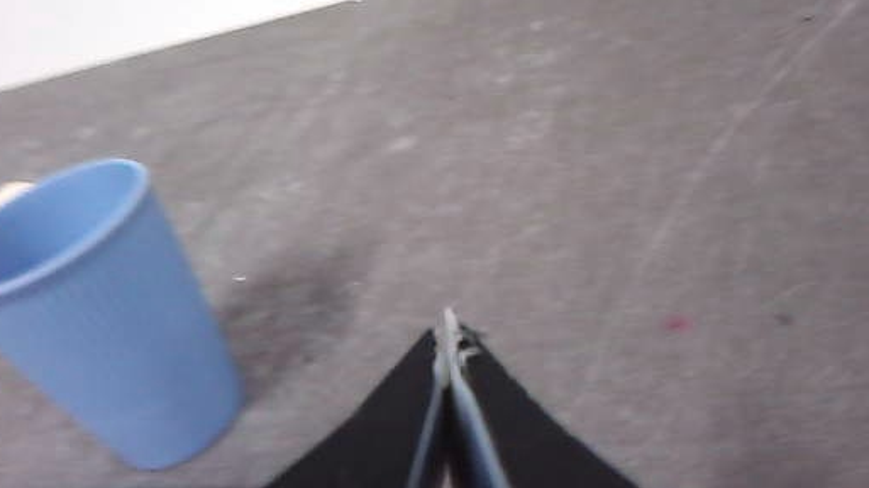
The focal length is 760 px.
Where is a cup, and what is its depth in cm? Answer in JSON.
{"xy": [71, 278], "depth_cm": 25.0}
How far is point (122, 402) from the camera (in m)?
0.282
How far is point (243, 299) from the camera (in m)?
0.390
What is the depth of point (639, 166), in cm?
37.5
